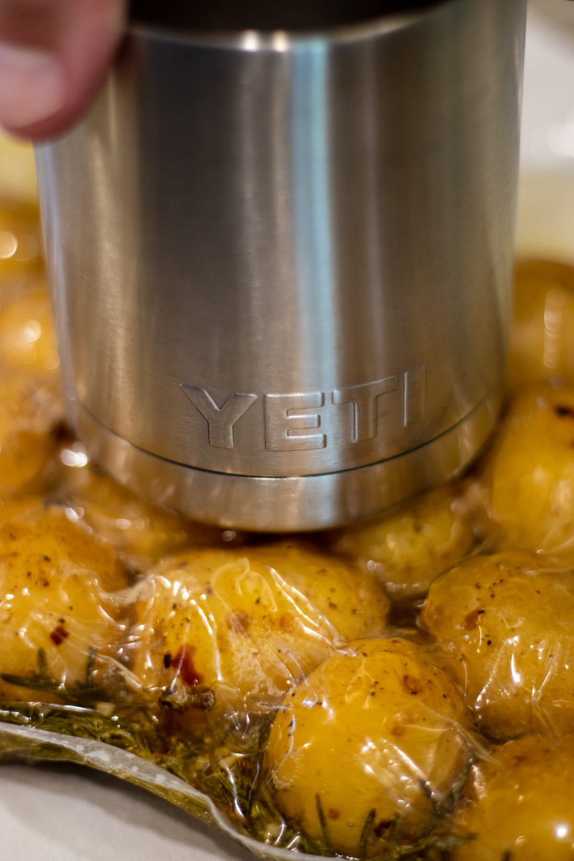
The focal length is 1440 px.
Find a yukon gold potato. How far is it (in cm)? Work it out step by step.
Location: (248, 622)
Edge pixels: (134, 649), (382, 590)
Apparent size = √((382 − 134)² + (649 − 590)²) = 255 px
Actual size ≈ 4.5 cm
Depth = focal length × actual size / apparent size = 1440 × 4.5 / 255 = 25.4 cm
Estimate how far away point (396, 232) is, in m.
0.226
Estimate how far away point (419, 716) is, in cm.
23.6
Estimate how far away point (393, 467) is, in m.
0.255
